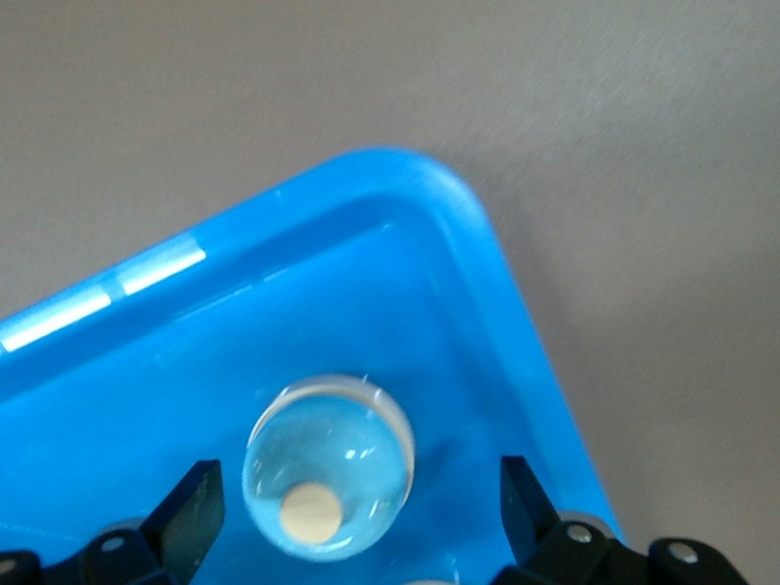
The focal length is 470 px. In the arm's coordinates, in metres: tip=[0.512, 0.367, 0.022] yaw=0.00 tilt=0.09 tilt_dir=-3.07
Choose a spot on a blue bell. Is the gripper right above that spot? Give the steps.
Blue bell: at (328, 480)
Spot straight below the gripper: (361, 466)
Error right in the picture: about -0.010 m
Error up in the picture: about -0.002 m
Picture right, in the arm's axes = (cos(yaw), sin(yaw)) = (cos(0.00), sin(0.00)) = (1.000, 0.000)
Picture up, in the arm's axes = (-sin(yaw), cos(yaw)) = (0.000, 1.000)
Move = error right * picture right + error up * picture up = -0.010 * (1.000, 0.000) + (-0.002) * (0.000, 1.000) = (-0.010, -0.002) m
Target = tip + move = (0.512, 0.367) + (-0.010, -0.002) = (0.502, 0.365) m
Length of the move = sqrt((-0.010)^2 + (-0.002)^2) = 0.010 m
Lined up (within 0.02 m)? 0.010 < 0.02, so yes
